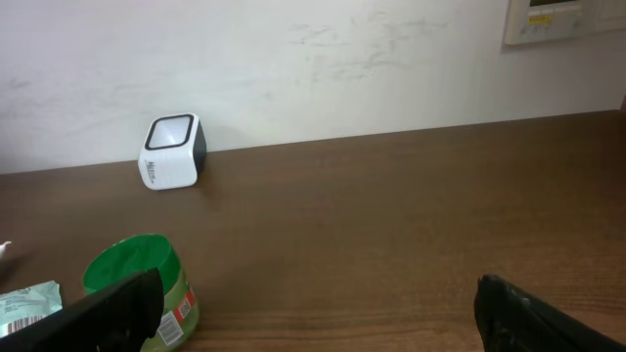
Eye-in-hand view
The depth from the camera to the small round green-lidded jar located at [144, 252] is 25.7 cm.
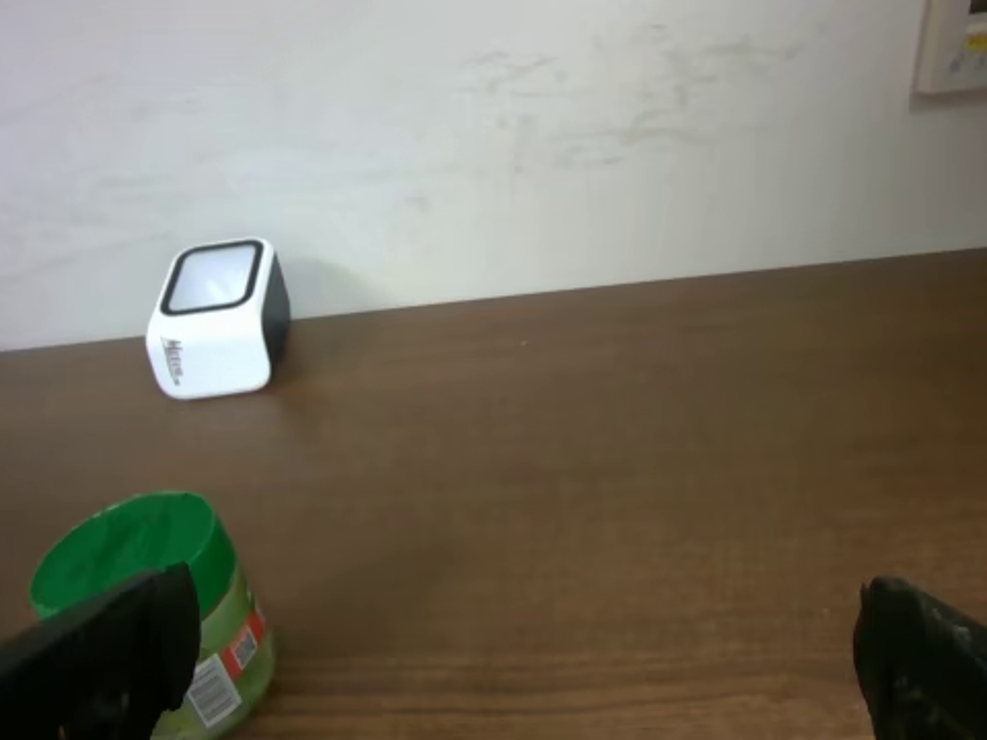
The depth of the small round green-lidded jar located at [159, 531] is 25.7 cm.
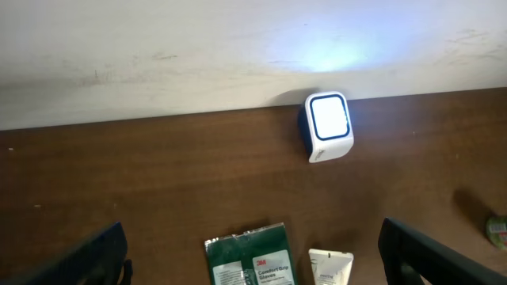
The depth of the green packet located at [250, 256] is 43.7 cm.
